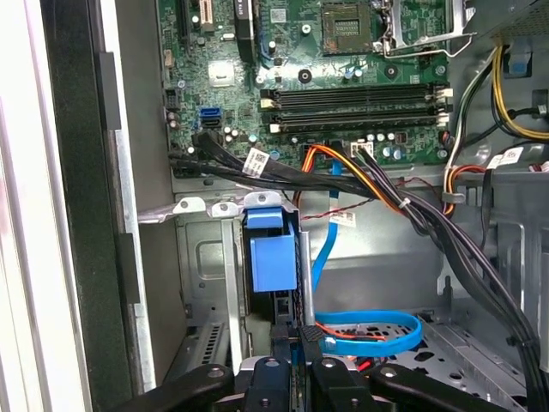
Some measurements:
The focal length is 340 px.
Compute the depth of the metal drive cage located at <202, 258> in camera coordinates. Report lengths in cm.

31.9 cm

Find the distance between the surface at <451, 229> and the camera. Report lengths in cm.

23.7 cm

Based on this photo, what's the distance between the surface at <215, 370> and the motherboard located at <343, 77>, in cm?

26.0 cm

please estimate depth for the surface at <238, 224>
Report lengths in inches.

6.5 in

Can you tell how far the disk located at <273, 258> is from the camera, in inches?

6.4 in

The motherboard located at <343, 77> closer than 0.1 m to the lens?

no

